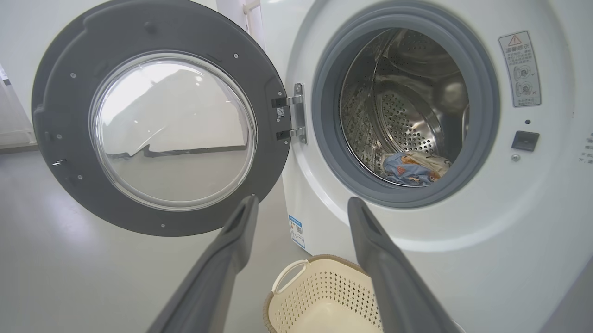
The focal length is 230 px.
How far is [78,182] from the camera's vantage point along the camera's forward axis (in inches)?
16.01

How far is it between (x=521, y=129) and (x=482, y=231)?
0.485 feet

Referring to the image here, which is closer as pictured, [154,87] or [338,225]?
[154,87]

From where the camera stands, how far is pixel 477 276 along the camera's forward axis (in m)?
0.34

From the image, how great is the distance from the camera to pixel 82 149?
0.39m

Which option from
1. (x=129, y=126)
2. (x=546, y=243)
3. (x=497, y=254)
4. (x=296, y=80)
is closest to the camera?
(x=546, y=243)

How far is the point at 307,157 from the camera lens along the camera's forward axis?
0.59 metres

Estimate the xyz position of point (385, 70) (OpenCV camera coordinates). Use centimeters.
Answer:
(28.9, -36.4, 71.4)

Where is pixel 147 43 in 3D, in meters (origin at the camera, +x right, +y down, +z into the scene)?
(-0.247, -0.239, 0.374)

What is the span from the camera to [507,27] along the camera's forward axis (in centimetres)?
23.4

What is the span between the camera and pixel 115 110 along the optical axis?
37.1cm

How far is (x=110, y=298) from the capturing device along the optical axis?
0.67 m

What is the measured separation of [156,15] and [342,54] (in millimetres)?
324

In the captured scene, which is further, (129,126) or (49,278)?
(49,278)

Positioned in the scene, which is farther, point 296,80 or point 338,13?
point 296,80

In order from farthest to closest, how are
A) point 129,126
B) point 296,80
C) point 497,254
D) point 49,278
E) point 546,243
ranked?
1. point 49,278
2. point 296,80
3. point 129,126
4. point 497,254
5. point 546,243

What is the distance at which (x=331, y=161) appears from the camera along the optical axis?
534 mm

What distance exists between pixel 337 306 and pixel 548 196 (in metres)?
0.49

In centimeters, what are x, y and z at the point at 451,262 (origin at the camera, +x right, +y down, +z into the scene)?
(26.1, 12.8, 36.7)

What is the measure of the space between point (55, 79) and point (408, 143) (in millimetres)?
854

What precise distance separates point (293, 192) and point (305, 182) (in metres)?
0.08

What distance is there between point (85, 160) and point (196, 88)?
0.783ft

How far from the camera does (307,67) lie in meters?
0.48
